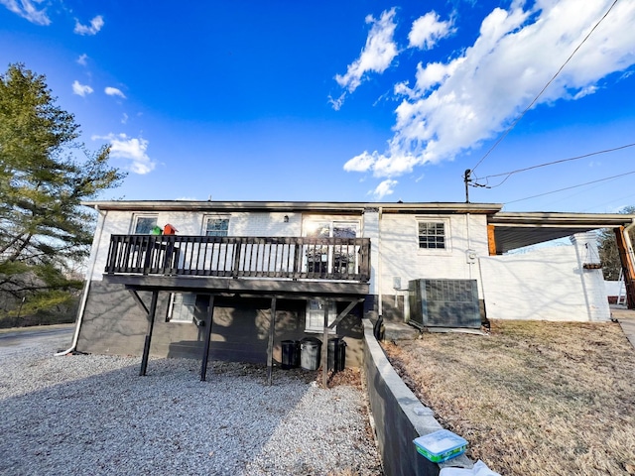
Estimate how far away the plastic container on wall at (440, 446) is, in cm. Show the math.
Edge pixels: (419, 454), (464, 438)
True size ≈ 25.8 cm
Apparent size = √((464 − 419)² + (454 − 438)²) = 48 px
Focal length ≈ 260 px
Depth = focal length × true size ÷ apparent size = 260 × 25.8 ÷ 48 = 139.8 cm
